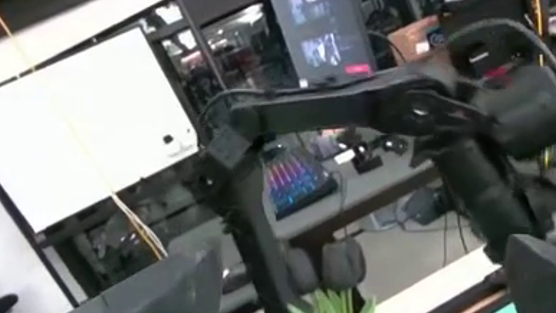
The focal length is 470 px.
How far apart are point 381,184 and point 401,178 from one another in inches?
1.77

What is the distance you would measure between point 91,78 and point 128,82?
0.692 feet

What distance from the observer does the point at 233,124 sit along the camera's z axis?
0.49 meters

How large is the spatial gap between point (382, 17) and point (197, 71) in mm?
1445

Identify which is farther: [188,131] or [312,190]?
[188,131]

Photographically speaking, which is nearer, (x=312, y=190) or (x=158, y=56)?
(x=312, y=190)

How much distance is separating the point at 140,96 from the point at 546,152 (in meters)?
2.88

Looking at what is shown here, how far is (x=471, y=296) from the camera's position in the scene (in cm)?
71.1

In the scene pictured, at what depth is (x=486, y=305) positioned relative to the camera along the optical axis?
676 mm

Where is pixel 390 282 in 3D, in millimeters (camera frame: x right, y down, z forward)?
(584, 653, 2351)

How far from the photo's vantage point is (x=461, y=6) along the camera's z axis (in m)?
2.10

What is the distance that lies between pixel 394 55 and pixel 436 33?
0.34 m

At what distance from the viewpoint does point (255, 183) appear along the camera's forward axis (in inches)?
20.79

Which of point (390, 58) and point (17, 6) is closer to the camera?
point (390, 58)

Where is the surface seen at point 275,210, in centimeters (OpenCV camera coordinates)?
(-0.3, 12.1, 104.6)

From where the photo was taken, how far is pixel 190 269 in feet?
0.28

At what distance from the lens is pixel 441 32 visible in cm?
222.1

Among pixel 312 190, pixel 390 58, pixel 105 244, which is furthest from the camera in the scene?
pixel 105 244

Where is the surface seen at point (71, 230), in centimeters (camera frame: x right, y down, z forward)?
(-132.8, 48.4, 316.2)

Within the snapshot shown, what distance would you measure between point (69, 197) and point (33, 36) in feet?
3.48

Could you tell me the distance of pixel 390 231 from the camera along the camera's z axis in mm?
2844

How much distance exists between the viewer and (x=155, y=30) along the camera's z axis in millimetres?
3344

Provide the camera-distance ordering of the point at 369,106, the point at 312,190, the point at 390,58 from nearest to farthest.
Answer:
the point at 369,106 < the point at 312,190 < the point at 390,58
